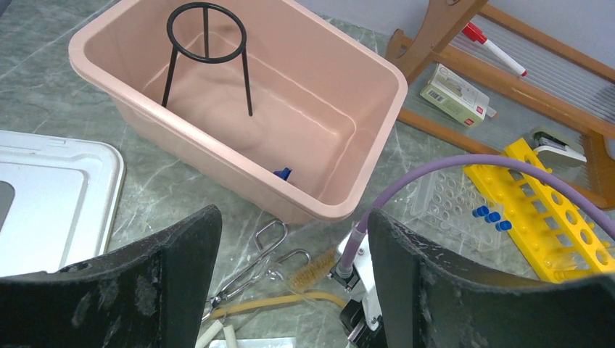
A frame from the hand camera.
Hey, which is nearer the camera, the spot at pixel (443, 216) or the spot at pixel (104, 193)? spot at pixel (104, 193)
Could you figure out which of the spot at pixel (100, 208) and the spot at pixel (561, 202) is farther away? spot at pixel (561, 202)
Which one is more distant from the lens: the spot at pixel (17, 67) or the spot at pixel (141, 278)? spot at pixel (17, 67)
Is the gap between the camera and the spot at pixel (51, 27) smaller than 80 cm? yes
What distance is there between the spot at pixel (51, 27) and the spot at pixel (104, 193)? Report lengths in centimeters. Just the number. 25.9
